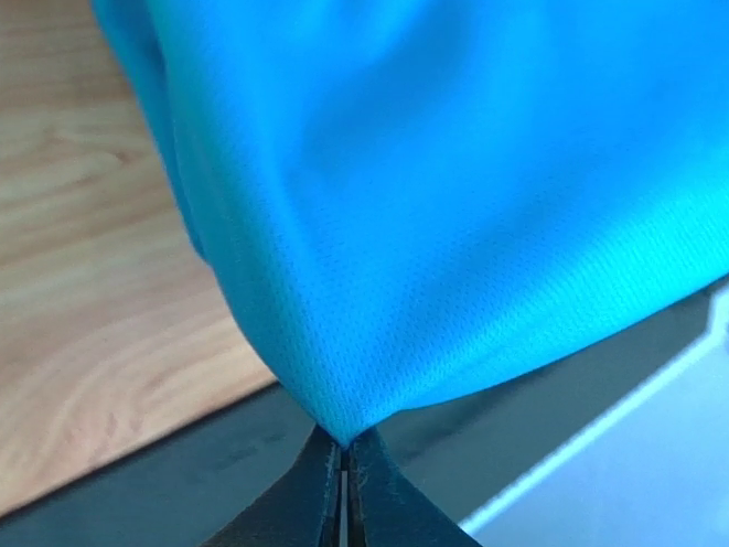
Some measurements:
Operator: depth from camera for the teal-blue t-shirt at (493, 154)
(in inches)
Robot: The z-distance from the camera to the teal-blue t-shirt at (493, 154) is 6.2 in.
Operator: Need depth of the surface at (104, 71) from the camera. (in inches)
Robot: The surface at (104, 71) sits 6.4 in from the camera.
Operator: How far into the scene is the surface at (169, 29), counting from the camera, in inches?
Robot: The estimated depth of the surface at (169, 29) from the camera is 5.4 in.
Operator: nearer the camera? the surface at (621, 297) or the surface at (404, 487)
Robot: Comparing how far the surface at (621, 297) and the surface at (404, 487) are from the camera, the nearer is the surface at (404, 487).
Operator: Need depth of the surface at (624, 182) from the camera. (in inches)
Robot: In camera coordinates, the surface at (624, 182) has a depth of 6.5 in.
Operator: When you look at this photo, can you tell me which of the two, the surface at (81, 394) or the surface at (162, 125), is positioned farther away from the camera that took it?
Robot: Checking the surface at (81, 394) against the surface at (162, 125), the farther from the camera turns out to be the surface at (81, 394).
